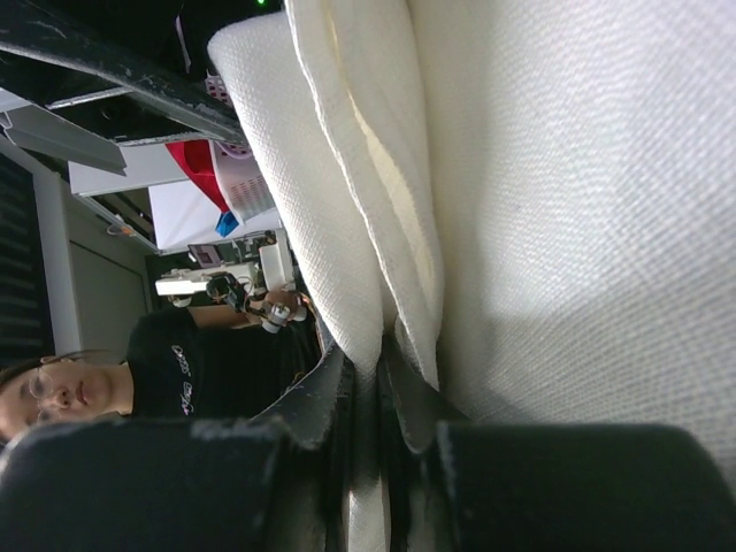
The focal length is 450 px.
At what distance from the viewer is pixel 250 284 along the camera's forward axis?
105.9 centimetres

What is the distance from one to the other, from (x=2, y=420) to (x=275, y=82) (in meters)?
0.98

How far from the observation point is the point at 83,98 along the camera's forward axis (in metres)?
0.14

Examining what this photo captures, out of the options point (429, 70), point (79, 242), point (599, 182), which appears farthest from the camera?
point (79, 242)

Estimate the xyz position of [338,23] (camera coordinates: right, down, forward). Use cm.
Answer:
(-0.8, -5.7, 9.9)

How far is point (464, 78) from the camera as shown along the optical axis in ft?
0.30

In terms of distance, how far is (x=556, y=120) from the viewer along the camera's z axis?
0.07m

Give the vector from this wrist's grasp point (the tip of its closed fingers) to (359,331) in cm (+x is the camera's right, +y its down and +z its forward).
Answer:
(-0.2, -0.7, -3.6)

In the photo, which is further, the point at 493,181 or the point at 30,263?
the point at 30,263

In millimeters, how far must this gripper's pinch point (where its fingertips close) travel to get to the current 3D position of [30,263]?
3785

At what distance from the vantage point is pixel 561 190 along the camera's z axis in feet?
0.22

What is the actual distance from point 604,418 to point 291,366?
3.590 ft

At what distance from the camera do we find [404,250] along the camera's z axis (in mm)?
113

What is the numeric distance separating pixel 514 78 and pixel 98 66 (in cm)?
10.1

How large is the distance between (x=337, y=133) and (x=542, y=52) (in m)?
0.05

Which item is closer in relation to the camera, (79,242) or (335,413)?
(335,413)

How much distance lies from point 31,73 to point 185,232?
314.9 cm

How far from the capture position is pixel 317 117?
0.11 metres

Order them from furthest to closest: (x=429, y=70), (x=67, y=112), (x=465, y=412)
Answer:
(x=67, y=112)
(x=429, y=70)
(x=465, y=412)

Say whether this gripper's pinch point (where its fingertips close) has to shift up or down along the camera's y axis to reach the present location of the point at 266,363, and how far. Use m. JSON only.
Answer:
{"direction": "down", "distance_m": 0.182}

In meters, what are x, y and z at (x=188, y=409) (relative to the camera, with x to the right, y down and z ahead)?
(-0.400, 0.279, 0.970)

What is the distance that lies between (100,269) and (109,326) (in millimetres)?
472

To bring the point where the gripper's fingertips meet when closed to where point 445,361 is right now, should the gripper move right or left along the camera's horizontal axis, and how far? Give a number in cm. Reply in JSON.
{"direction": "right", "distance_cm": 2.3}

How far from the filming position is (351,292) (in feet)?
0.37

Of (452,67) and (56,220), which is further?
(56,220)

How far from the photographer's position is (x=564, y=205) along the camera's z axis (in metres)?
0.07

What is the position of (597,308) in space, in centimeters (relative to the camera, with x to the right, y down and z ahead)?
(3.1, 0.4, 6.2)
